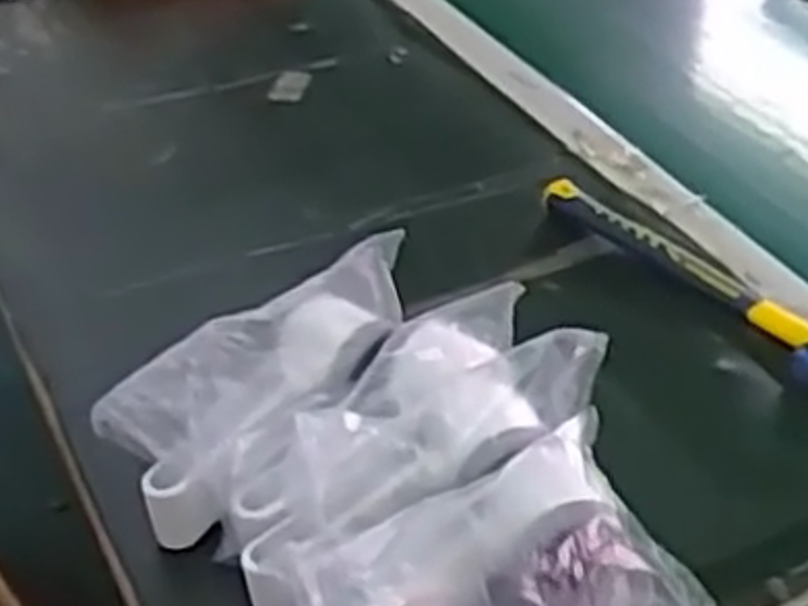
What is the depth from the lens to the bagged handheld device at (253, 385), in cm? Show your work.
Edges: (141, 479), (402, 236)
Physical span across the line of sight ≈ 18.1 cm
Span in the image = √((402 − 141)² + (479 − 236)²) = 357 px
Focal length ≈ 1300 px
Distance from the camera = focal length × physical span ÷ span in the image = 1300 × 18.1 ÷ 357 = 65.9 cm
